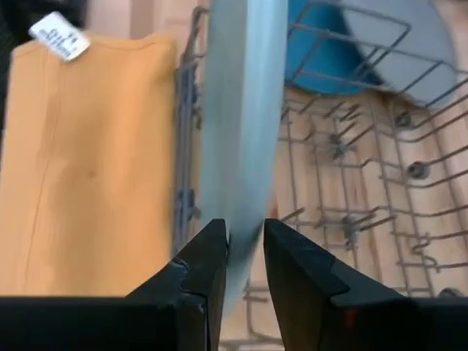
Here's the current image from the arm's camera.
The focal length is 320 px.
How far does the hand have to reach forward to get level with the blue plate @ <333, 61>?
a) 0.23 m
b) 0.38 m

b) 0.38 m

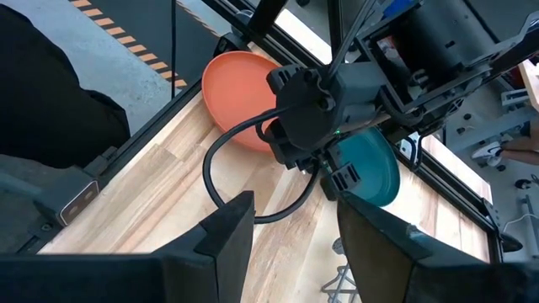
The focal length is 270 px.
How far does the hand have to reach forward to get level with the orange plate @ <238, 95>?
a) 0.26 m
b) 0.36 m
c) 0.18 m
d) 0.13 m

b) 0.36 m

